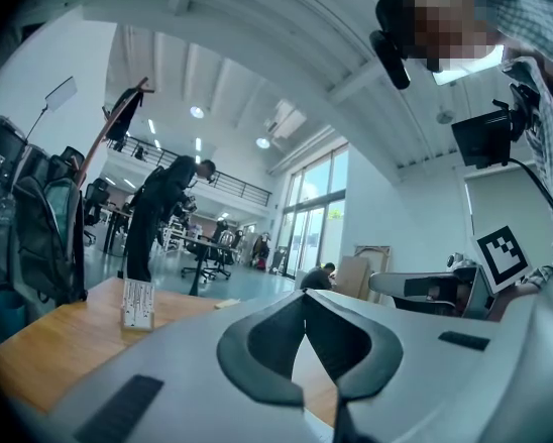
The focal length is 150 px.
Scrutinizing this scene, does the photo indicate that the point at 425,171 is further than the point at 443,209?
Yes

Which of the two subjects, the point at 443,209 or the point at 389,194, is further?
the point at 389,194

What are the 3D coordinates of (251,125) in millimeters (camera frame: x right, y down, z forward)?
(-971, -3409, 4959)

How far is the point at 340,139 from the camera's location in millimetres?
3874

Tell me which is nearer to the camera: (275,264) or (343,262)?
(343,262)

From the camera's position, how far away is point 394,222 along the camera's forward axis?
7.184 ft

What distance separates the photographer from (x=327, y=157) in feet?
15.099

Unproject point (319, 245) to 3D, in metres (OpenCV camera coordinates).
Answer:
(1.122, 0.651, 3.913)

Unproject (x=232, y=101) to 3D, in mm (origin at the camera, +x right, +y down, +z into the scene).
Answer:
(-1502, -3729, 4047)

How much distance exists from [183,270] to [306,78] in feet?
11.190

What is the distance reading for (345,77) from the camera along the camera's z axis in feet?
3.743

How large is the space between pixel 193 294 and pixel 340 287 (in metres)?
2.396

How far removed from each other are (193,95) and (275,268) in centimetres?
639.5

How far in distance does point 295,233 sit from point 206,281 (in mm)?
3187

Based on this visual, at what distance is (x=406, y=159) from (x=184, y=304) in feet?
10.696

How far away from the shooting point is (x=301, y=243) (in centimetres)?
461.6

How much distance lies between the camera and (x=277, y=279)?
4143mm

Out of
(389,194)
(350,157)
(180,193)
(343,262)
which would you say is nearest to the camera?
(180,193)

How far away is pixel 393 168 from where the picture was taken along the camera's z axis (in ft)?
6.816

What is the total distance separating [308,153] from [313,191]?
1383mm

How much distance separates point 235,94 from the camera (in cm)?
377.5

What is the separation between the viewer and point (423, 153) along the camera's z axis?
1656mm

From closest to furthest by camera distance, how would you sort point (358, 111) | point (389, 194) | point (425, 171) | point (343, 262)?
1. point (358, 111)
2. point (425, 171)
3. point (389, 194)
4. point (343, 262)
